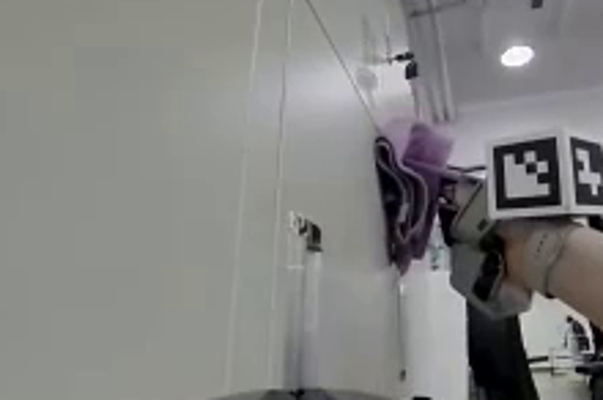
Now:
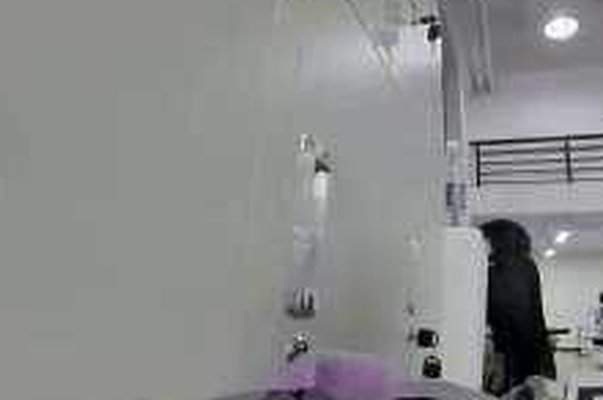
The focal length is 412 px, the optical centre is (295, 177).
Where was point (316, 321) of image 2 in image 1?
out of view
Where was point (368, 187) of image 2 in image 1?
[359, 256]
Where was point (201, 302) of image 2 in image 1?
out of view
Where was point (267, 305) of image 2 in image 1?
out of view
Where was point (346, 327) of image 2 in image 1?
out of view
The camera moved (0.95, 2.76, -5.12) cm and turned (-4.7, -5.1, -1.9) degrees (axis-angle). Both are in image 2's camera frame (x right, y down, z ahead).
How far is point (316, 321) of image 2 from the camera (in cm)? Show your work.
In image 1: out of view, so can't triangulate
Depth ≈ 25.1 cm
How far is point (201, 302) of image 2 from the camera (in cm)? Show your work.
In image 1: out of view, so can't triangulate
Depth ≈ 16.0 cm
